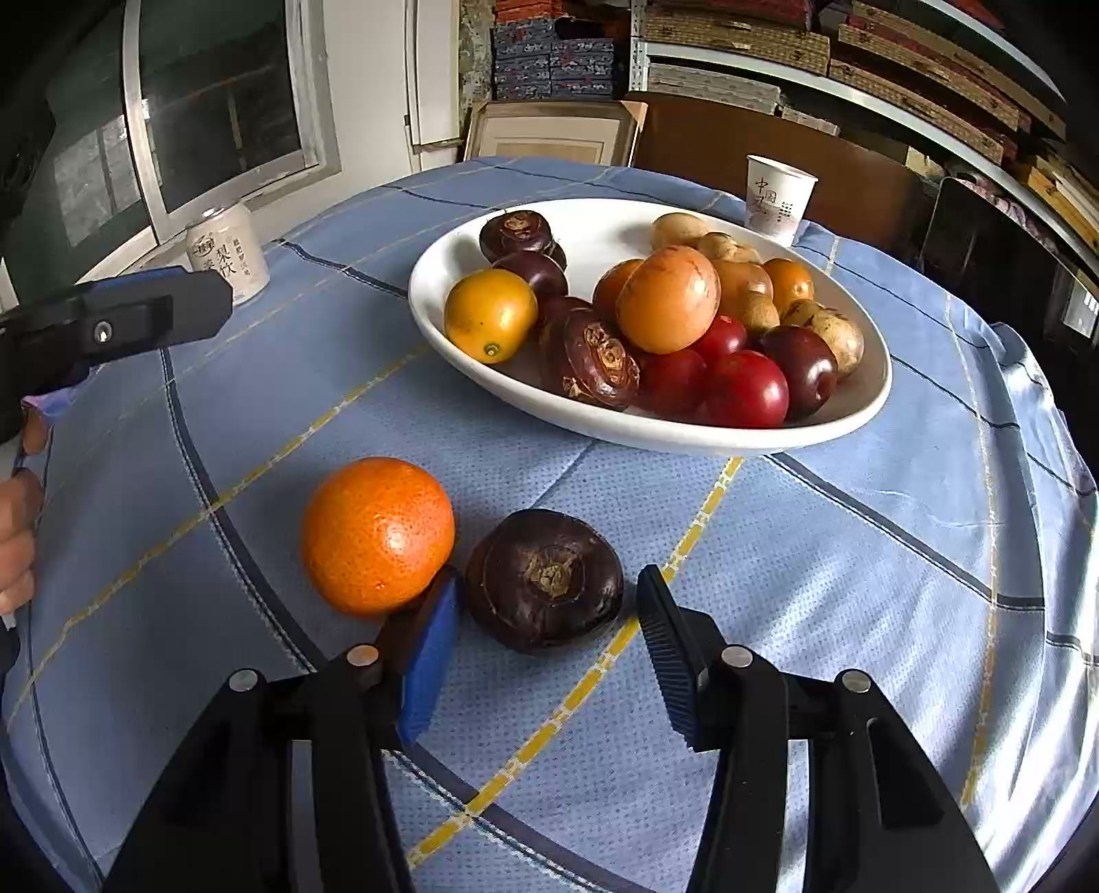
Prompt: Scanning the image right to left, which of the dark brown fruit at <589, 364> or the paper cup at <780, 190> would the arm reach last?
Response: the dark brown fruit

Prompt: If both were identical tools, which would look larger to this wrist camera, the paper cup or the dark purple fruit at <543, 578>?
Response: the dark purple fruit

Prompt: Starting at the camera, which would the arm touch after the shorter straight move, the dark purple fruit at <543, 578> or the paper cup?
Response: the dark purple fruit

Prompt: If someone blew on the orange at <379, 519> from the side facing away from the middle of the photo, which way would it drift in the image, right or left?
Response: right

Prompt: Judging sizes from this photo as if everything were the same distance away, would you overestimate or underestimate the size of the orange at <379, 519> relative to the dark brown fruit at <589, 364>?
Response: overestimate

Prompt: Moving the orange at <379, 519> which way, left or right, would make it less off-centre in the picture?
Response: right

